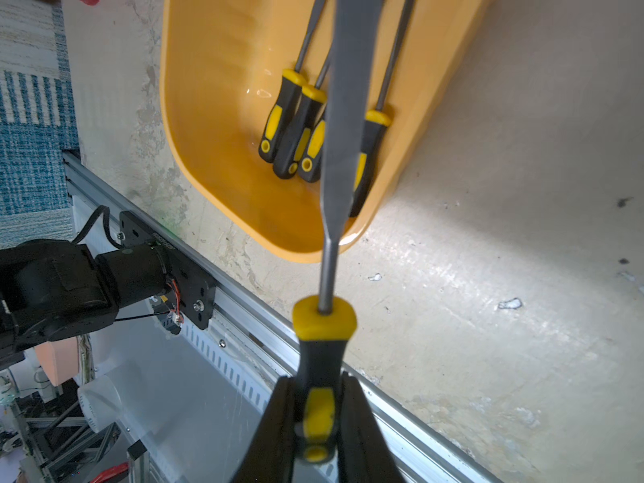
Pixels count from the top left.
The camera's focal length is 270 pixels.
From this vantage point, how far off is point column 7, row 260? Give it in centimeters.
23.1 centimeters

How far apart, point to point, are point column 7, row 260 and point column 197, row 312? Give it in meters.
0.169 meters

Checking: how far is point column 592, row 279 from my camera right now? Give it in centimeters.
13.5 centimeters

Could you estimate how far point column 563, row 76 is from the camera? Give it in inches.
4.9 inches

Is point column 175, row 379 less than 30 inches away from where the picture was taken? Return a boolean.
true

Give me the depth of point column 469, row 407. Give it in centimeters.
18.3 centimeters

